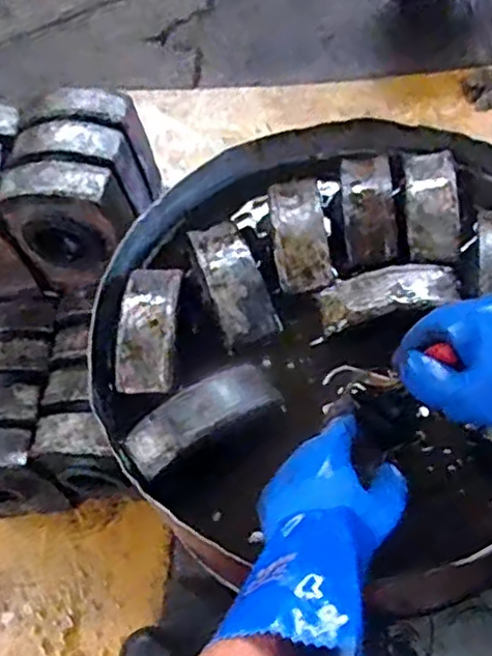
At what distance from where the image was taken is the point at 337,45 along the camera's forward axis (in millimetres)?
1753

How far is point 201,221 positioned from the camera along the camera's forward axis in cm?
99.7

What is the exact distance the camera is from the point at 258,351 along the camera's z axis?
75.5cm

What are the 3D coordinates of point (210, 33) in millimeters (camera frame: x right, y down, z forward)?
(-72, -703, 1816)

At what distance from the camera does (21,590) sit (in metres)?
1.058

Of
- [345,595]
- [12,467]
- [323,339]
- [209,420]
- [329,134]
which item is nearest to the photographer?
[345,595]

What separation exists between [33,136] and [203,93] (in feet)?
2.165

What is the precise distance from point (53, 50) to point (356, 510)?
165.8 cm

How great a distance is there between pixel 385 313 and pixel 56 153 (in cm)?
54.1

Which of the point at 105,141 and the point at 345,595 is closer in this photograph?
the point at 345,595

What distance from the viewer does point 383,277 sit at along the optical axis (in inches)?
29.49

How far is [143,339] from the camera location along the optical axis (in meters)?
0.743

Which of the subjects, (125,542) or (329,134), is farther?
(125,542)

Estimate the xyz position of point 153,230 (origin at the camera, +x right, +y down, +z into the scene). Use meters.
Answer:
(-0.107, -0.112, 0.868)

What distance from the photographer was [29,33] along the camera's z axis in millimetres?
1896

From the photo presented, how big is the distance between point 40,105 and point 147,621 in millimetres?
774

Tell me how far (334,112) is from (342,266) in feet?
2.855

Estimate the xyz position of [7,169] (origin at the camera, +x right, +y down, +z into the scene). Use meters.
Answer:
(-0.316, -0.204, 1.009)

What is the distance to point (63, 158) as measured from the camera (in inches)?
39.78

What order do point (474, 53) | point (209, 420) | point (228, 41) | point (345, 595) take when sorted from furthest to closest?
1. point (228, 41)
2. point (474, 53)
3. point (209, 420)
4. point (345, 595)

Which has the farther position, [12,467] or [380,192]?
[12,467]

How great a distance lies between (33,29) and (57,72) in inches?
7.61

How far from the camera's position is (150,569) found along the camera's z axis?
103.6 cm
